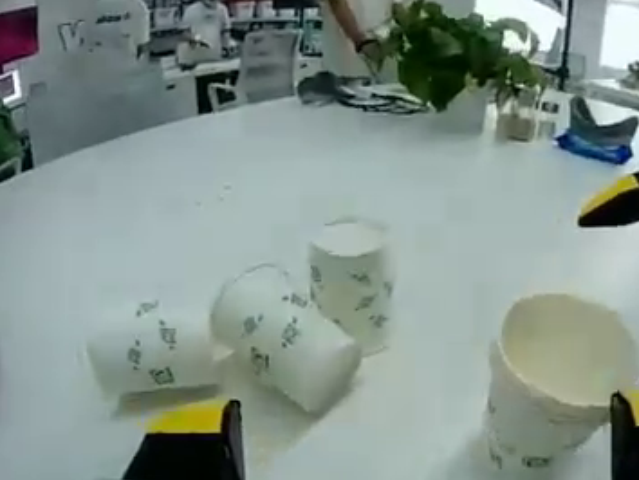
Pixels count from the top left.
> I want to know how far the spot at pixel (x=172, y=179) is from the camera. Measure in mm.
About 615 millimeters
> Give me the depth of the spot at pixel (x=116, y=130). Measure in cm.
About 91 centimeters
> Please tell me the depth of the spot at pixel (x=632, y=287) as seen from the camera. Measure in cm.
About 29 centimeters
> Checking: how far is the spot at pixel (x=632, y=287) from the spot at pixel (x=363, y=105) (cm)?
About 86 centimeters
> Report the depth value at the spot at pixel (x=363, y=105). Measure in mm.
About 1015 millimeters
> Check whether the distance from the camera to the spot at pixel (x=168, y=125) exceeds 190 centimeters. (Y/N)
N
